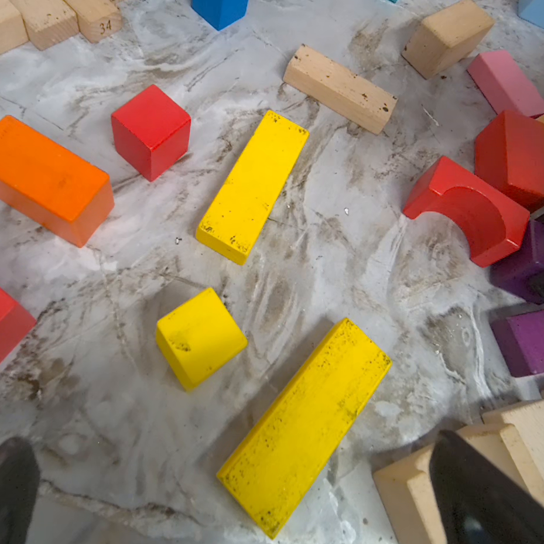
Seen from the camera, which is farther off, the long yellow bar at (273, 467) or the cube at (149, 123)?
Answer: cube
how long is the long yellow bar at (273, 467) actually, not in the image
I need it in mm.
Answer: 86
